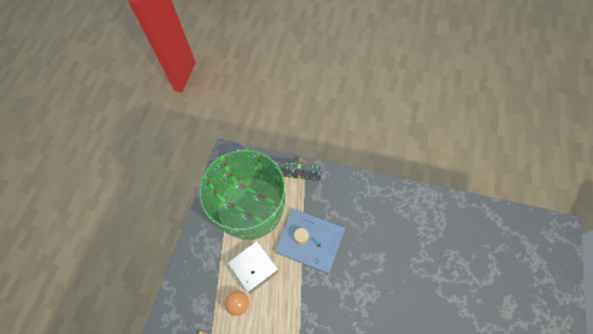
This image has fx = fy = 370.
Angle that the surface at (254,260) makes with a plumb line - 89 degrees
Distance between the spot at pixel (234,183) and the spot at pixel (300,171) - 21.9 centimetres
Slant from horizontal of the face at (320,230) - 1 degree
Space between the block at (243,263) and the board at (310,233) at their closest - 2.6 centimetres
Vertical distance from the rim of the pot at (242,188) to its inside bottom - 16.5 centimetres
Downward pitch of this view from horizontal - 65 degrees
